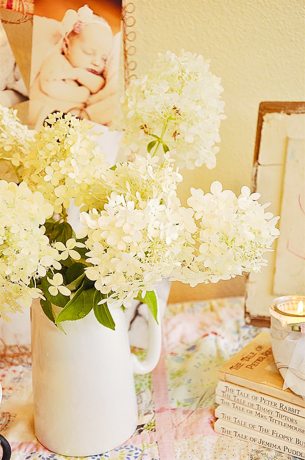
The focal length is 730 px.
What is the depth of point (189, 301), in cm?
131.4
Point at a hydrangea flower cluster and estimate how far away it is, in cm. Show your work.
Position in the image: (172, 235)
Endpoints: (85, 242), (274, 227)
Apparent size = √((274 − 85)² + (242 − 227)²) = 190 px
Physical size ≈ 19.8 cm
Distance = focal length × physical size ÷ apparent size = 730 × 19.8 ÷ 190 = 76.1 cm
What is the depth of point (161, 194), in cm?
78.1
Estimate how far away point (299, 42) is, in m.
1.19
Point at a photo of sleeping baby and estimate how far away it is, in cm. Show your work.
Position in the image: (74, 67)
Endpoints: (71, 112), (79, 7)
Apparent size = √((79 − 71)² + (112 − 7)²) = 105 px
Physical size ≈ 16.4 cm
Distance = focal length × physical size ÷ apparent size = 730 × 16.4 ÷ 105 = 114.0 cm
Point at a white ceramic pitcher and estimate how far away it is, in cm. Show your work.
Position in the image: (86, 382)
Endpoints: (77, 455), (92, 310)
Apparent size = √((92 − 77)² + (455 − 310)²) = 146 px
Physical size ≈ 17.7 cm
Distance = focal length × physical size ÷ apparent size = 730 × 17.7 ÷ 146 = 88.5 cm
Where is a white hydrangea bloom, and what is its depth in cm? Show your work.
Position in the image: (135, 229)
Endpoints: (109, 303), (167, 156)
Apparent size = √((167 − 109)² + (303 − 156)²) = 158 px
Physical size ≈ 16.3 cm
Distance = focal length × physical size ÷ apparent size = 730 × 16.3 ÷ 158 = 75.3 cm
